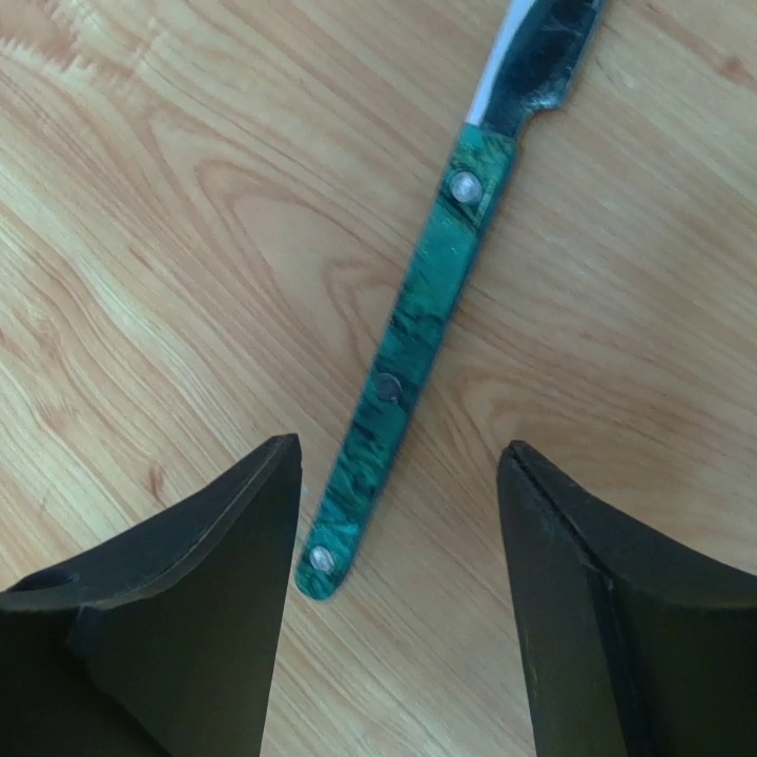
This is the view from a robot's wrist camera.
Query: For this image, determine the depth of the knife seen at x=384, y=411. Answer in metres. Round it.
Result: About 0.15 metres
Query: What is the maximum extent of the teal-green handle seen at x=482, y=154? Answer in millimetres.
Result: About 116 millimetres
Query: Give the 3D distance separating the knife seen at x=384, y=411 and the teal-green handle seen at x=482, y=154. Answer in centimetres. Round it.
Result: About 6 centimetres
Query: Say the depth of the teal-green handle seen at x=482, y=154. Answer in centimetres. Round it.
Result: About 14 centimetres
